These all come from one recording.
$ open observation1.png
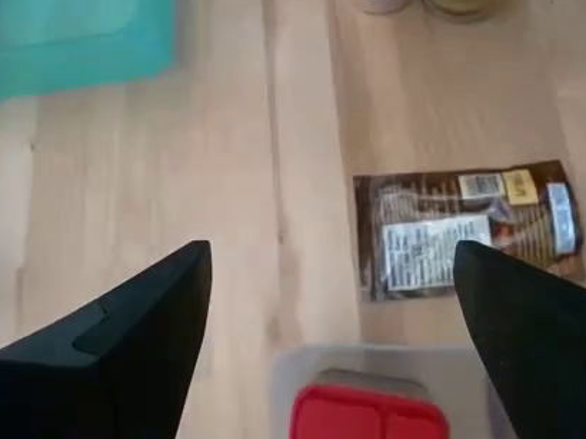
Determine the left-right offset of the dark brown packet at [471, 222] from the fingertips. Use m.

right: 0.099

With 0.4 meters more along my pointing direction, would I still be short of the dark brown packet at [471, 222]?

no

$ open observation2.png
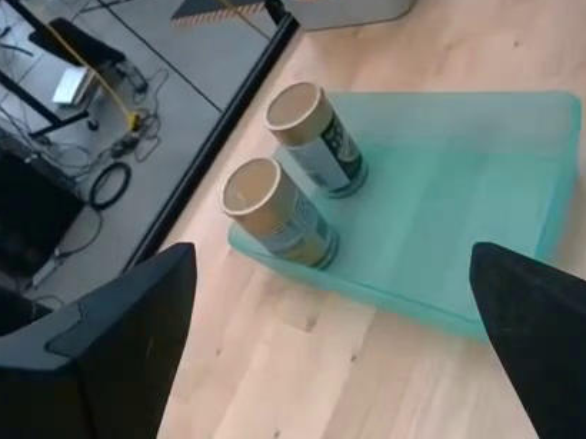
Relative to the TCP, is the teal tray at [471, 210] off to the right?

yes

